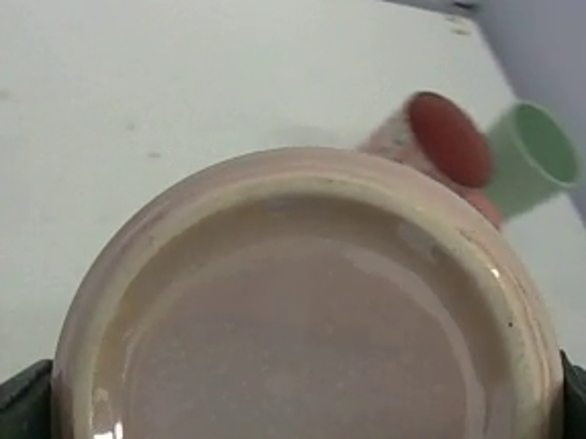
Give me the range from the camera to point (19, 419). Give it in mm. Answer in a sentence.
The photo places point (19, 419) at a depth of 132 millimeters.
Of point (568, 76) and point (246, 325), which is a longer way from the camera? Answer in a sentence.
In this photo, of point (568, 76) and point (246, 325), the more distant one is point (568, 76).
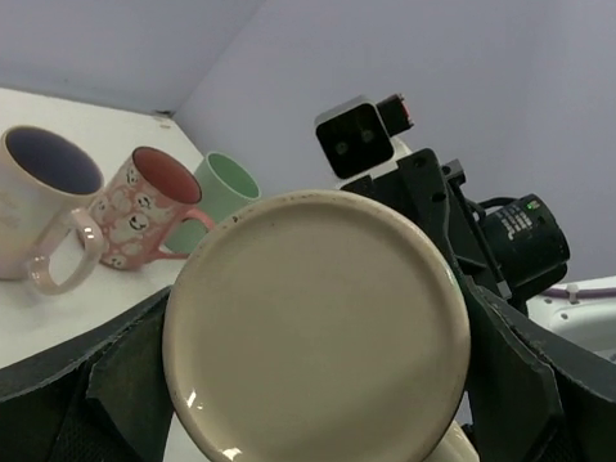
Give me the range from the camera to point (175, 211). Give it in mm. Answer in a sentence.
The photo places point (175, 211) at a depth of 546 millimeters.
Of point (35, 48) and point (257, 461), which is a longer way from the camera? Answer in a sentence.
In this photo, of point (35, 48) and point (257, 461), the more distant one is point (35, 48).
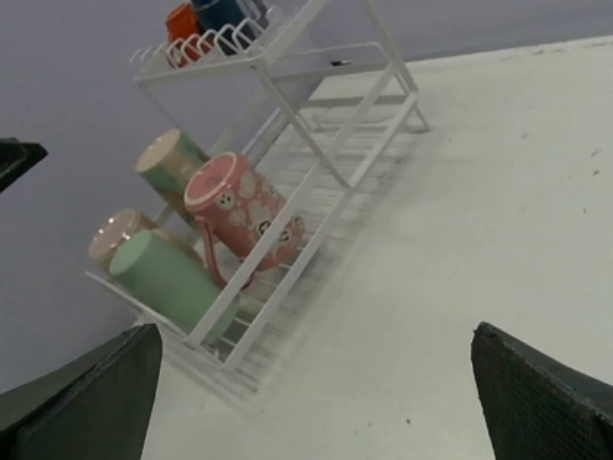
Give me the range from the camera to point (562, 59). Give it in mm. Answer in a sentence.
The photo places point (562, 59) at a depth of 663 millimeters.
Of point (301, 368) and point (352, 170), which is a longer way from the camera? Answer in a sentence.
In this photo, of point (301, 368) and point (352, 170), the more distant one is point (352, 170).
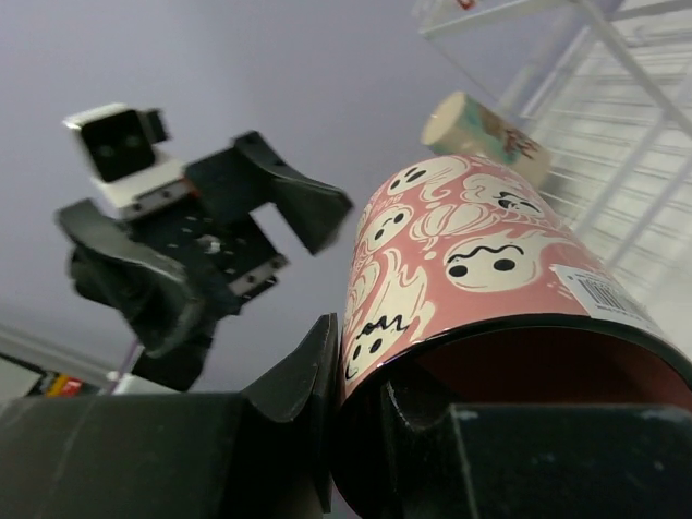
Give me the range from the camera to point (647, 362). Give it in mm. Answer in a sentence.
The photo places point (647, 362) at a depth of 111 millimeters.
Of point (383, 264) and point (269, 310), which is a longer way from the camera? Answer in a sentence.
In this photo, of point (383, 264) and point (269, 310), the more distant one is point (269, 310).
